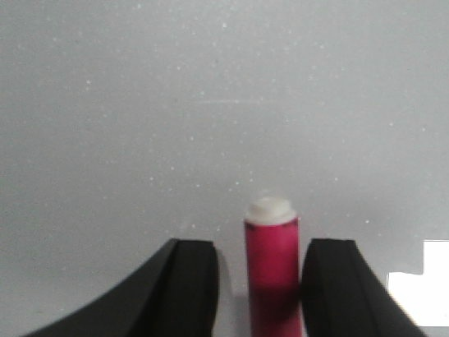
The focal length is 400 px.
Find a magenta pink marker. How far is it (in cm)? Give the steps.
Location: (272, 272)
Edge pixels: (249, 296), (299, 294)
Span in the image = sqrt((299 - 249)^2 + (296 - 294)^2) = 50 px
True span ≈ 1.4 cm
Distance from the camera = focal length * true span / span in the image = 400 * 1.4 / 50 = 11.2 cm
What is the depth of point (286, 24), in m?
0.12
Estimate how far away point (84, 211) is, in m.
0.12
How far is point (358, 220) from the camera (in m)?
0.12
